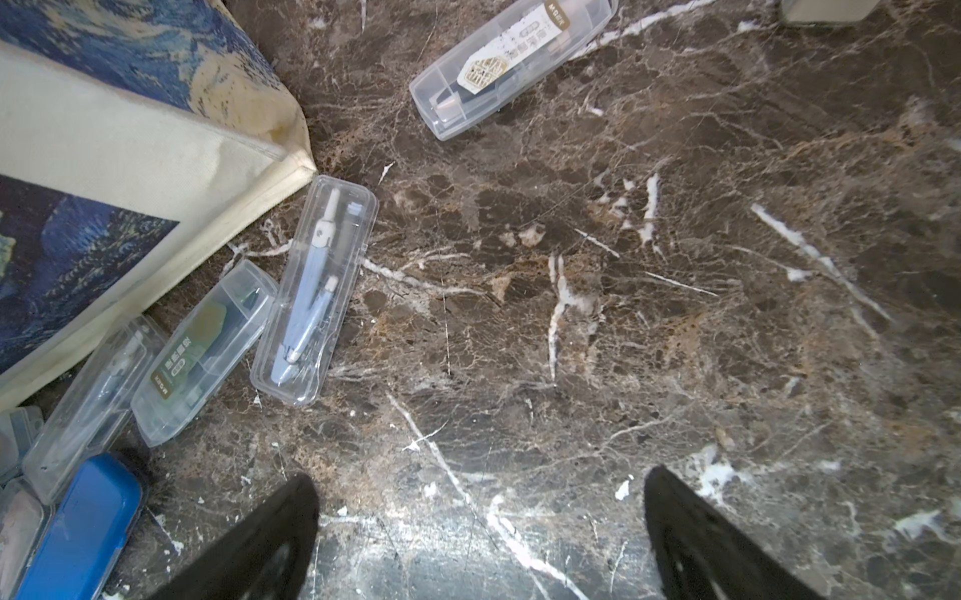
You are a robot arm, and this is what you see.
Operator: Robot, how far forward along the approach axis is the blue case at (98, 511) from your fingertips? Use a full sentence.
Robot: Depth-wise, along the approach, the blue case at (98, 511) lies in front of the fingers by 8.0 centimeters.
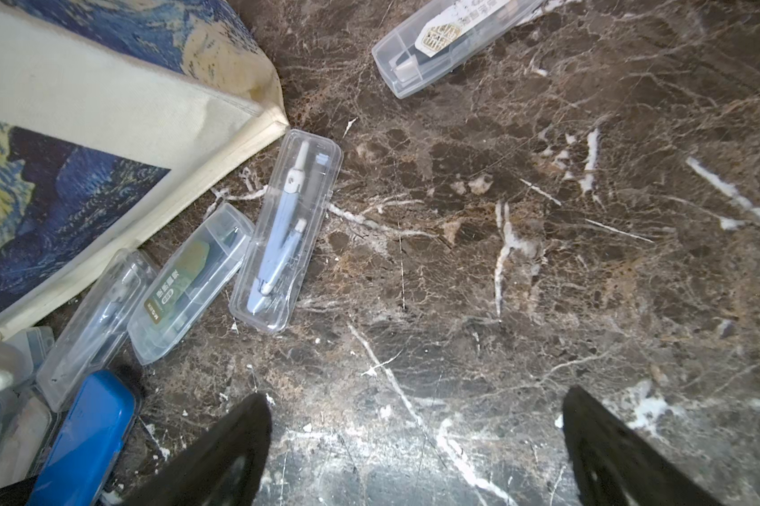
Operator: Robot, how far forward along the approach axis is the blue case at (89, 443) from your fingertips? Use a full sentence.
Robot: Depth-wise, along the approach, the blue case at (89, 443) lies in front of the fingers by 8.0 centimeters.
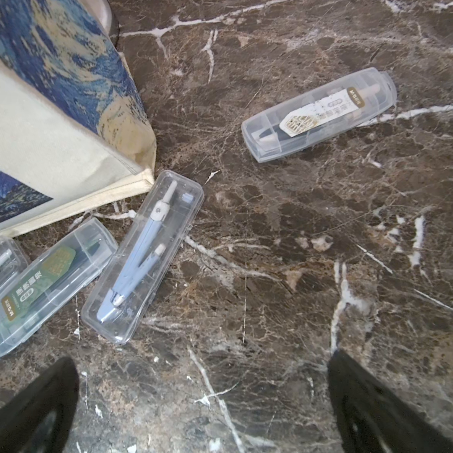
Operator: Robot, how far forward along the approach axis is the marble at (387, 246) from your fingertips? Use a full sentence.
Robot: Depth-wise, along the approach, the marble at (387, 246) lies in front of the fingers by 11.1 centimeters.
